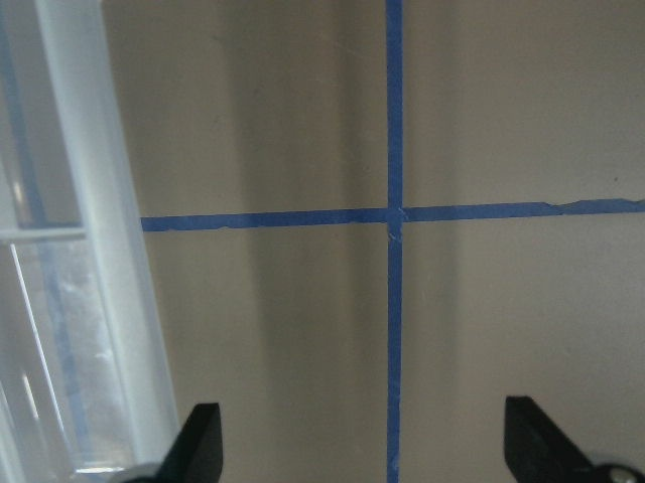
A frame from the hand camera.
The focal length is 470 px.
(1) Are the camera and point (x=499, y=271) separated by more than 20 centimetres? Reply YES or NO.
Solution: YES.
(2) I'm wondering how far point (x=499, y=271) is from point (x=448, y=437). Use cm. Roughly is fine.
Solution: Approximately 14 centimetres.
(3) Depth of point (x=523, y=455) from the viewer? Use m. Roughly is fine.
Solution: Approximately 0.13 metres.
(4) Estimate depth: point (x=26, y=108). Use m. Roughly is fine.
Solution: Approximately 0.29 metres.
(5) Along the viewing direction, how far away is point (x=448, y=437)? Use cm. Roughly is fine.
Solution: Approximately 37 centimetres.
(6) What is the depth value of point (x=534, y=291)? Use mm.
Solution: Approximately 335 millimetres.
